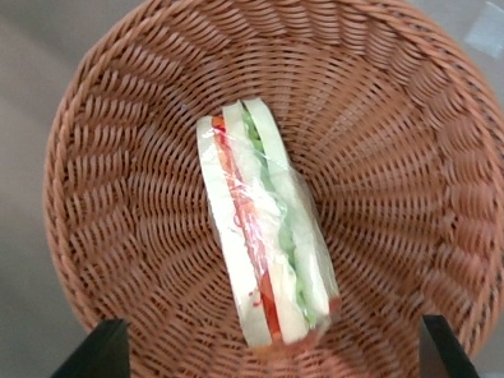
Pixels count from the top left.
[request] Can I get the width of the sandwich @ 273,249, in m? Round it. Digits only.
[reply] 0.05
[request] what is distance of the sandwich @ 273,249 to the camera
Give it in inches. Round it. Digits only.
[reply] 10
